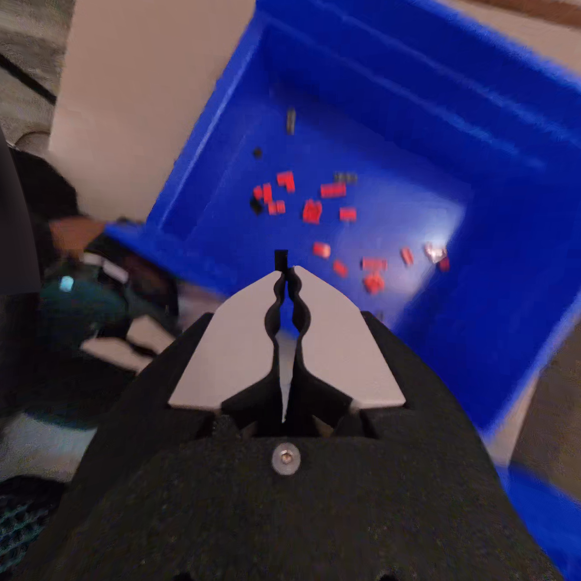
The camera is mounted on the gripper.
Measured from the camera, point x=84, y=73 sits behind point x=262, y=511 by 8.1 inches.
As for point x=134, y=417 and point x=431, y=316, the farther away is point x=431, y=316.
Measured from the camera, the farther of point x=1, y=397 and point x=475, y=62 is point x=475, y=62.
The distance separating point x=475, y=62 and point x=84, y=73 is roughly 13.7 inches.
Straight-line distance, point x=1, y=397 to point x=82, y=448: 9.5 inches.
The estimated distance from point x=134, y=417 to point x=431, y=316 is 10.2 inches.
